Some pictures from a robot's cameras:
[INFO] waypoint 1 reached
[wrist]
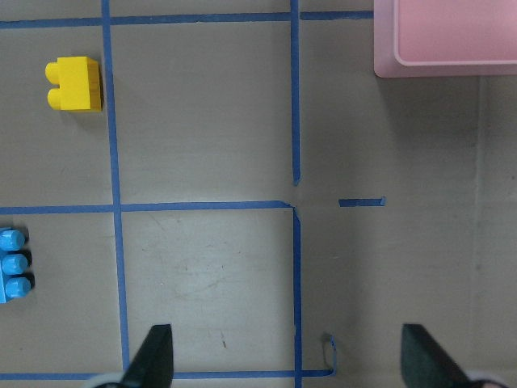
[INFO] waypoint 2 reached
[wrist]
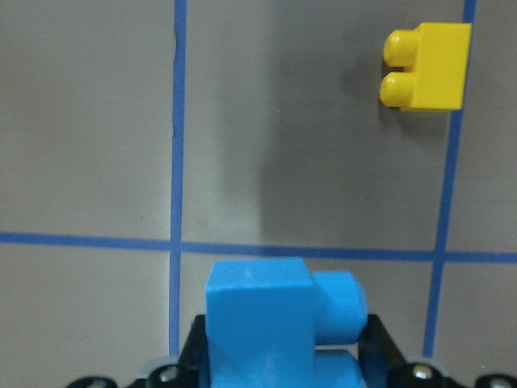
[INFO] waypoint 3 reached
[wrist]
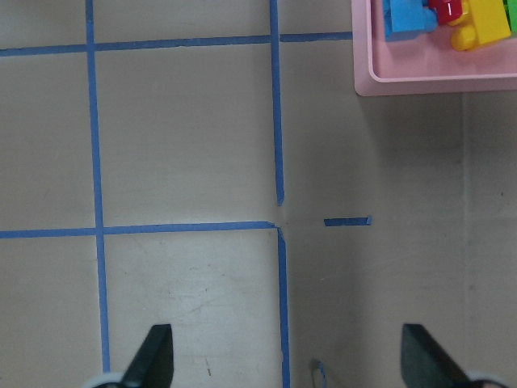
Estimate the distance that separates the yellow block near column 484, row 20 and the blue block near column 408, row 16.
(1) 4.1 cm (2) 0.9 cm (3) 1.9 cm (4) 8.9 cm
4

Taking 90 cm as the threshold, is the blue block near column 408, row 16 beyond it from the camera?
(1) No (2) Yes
1

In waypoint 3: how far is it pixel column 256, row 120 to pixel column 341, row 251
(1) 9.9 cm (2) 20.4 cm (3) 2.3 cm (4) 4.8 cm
2

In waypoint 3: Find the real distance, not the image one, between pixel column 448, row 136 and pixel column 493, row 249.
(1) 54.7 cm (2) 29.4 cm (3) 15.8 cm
3

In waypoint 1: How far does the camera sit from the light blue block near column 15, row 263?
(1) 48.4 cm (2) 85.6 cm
1

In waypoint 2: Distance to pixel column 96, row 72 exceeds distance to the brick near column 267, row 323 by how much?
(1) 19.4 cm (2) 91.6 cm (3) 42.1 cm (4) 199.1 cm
1

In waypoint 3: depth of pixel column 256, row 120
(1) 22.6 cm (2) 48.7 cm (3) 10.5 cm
2

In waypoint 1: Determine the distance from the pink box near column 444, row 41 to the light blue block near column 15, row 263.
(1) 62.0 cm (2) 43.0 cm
1

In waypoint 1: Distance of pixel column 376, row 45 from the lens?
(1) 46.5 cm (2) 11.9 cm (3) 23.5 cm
1

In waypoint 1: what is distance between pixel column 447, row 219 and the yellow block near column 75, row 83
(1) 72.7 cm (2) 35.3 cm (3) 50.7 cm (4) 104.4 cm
3

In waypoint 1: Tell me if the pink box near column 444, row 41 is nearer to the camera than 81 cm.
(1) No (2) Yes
2

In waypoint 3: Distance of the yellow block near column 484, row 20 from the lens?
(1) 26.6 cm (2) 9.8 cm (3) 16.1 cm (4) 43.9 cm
4

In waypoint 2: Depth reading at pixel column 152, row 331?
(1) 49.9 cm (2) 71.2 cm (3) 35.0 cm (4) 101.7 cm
3

